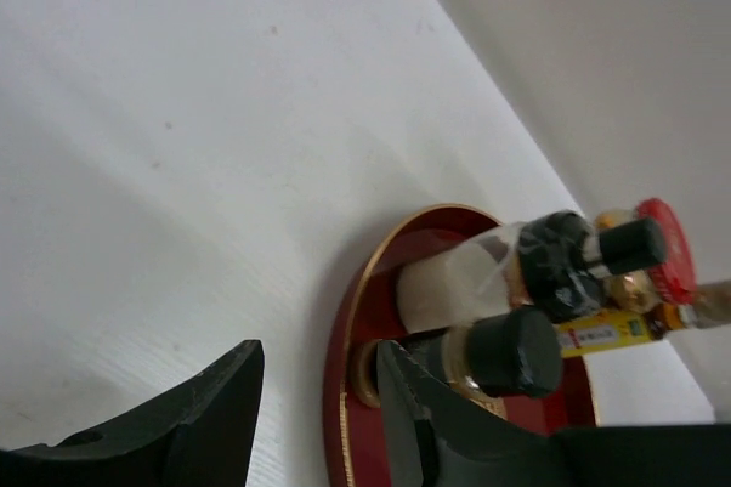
Prompt: Project the fingertip-to-spice jar located at column 549, row 261 vector onto the approach axis: how long is it?
a. 0.079 m
b. 0.041 m
c. 0.299 m
d. 0.154 m
Response: a.

Prompt: Should the end effector go left or right so it's aligned with the spice jar located at column 549, row 261?
a. left
b. right
Response: b.

Prompt: Determine the left-right offset of the small jar located at column 638, row 290 from the fingertips.
a. left by 0.179 m
b. right by 0.179 m
Response: b.

Prompt: how far ahead along the gripper direction is the small jar located at column 638, row 290
a. 0.171 m
b. 0.317 m
c. 0.092 m
d. 0.588 m
Response: c.

